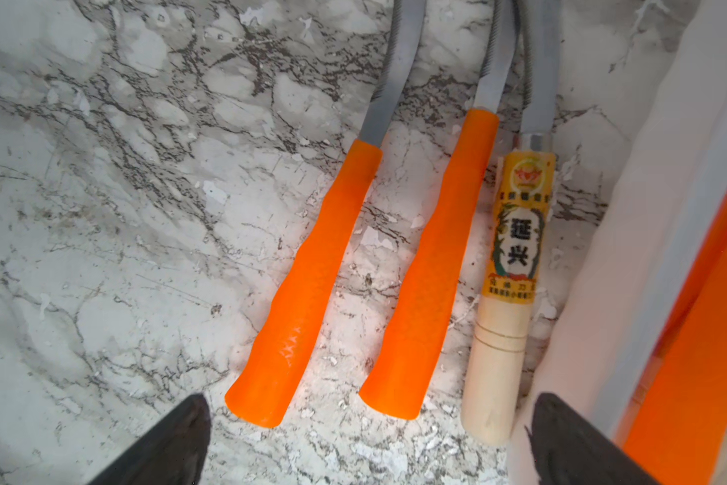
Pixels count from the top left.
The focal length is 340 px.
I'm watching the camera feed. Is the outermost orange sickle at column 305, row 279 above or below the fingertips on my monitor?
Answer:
Above.
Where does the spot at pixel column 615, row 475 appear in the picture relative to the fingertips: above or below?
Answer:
Below.
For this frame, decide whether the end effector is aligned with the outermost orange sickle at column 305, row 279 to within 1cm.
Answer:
No.
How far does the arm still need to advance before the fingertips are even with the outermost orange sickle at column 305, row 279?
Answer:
Approx. 2.9in.
